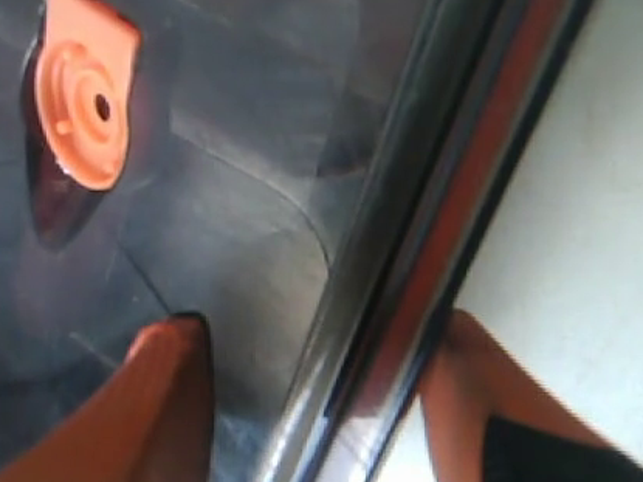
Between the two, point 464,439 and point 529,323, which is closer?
point 464,439

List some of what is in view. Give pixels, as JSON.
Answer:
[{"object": "lid", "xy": [250, 109]}]

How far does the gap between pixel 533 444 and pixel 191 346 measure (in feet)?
0.149

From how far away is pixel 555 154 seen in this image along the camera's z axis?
174 mm

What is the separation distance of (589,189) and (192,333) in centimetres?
10.4

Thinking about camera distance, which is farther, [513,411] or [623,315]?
[623,315]

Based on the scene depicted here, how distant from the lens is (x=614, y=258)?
0.569 ft

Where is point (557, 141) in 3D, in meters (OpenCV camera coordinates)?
(0.053, -0.023, 0.173)

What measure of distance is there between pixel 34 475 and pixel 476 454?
0.161ft

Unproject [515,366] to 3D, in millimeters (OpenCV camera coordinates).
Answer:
(25, 16, 100)

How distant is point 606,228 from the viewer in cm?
17.2

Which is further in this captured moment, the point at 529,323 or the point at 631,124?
the point at 529,323

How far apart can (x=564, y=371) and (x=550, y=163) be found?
0.050 metres

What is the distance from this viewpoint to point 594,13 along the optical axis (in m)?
0.161

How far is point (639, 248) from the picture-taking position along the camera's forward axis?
17.0 centimetres

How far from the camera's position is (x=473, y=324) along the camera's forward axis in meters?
0.112

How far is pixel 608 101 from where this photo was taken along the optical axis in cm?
16.5

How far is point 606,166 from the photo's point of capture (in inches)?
6.65
